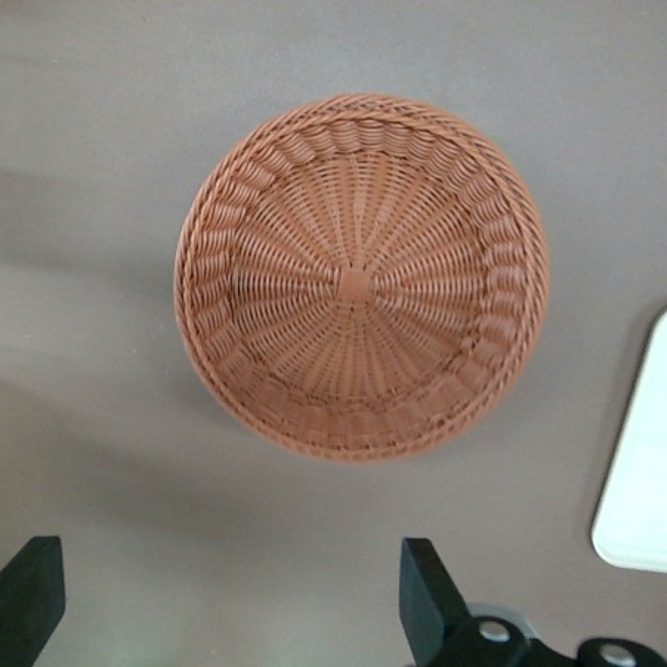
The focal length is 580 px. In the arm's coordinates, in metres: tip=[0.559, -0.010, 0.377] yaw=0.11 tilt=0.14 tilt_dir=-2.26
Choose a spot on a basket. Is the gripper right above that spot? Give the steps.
Basket: pixel (363, 272)
Where the gripper would land: (303, 316)
Gap right in the picture ≈ 0.051 m
Gap up in the picture ≈ 0.039 m
Picture right, in the arm's axes = (cos(yaw), sin(yaw)) = (cos(0.11), sin(0.11)) = (0.994, 0.110)
Picture up, in the arm's axes = (-sin(yaw), cos(yaw)) = (-0.110, 0.994)
Move = gap right · picture right + gap up · picture up = 0.051 · (0.994, 0.110) + 0.039 · (-0.110, 0.994) = (0.046, 0.044) m
New position = tip + move = (0.559, -0.010) + (0.046, 0.044) = (0.605, 0.034) m
Length of the move = √(0.046² + 0.044²) = 0.064 m
Lined up (within 0.02 m)? 0.064 ≥ 0.02, so no
